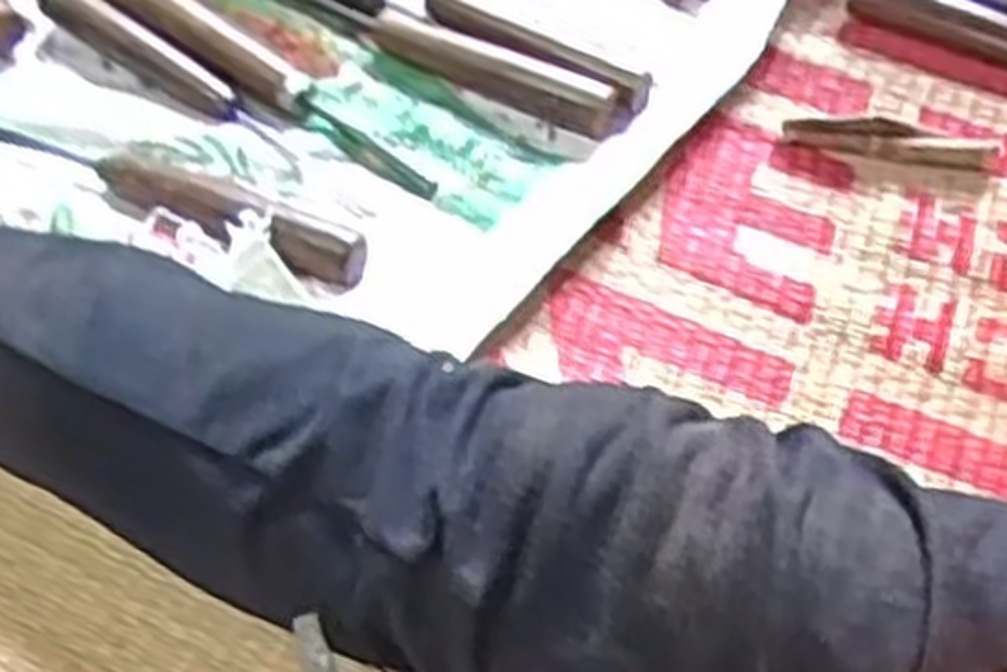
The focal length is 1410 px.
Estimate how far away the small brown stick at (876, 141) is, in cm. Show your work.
Opposite edges: (781, 125), (999, 156)
Physical size ≈ 9.4 cm
Apparent size = √((999 − 781)² + (156 − 125)²) = 220 px
Distance from the camera = focal length × physical size ÷ apparent size = 1410 × 9.4 ÷ 220 = 60.2 cm
